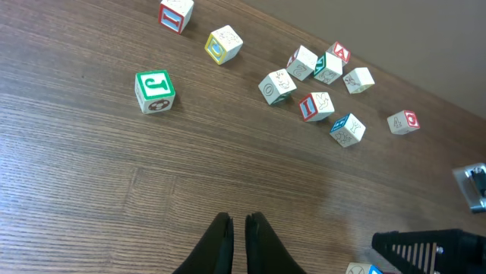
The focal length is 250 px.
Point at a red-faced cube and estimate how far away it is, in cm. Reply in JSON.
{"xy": [176, 20], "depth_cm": 28.6}
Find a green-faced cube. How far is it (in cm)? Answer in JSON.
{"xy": [154, 87], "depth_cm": 23.1}
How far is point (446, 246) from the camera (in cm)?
21.0
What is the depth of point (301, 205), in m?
0.286
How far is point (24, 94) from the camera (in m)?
0.212
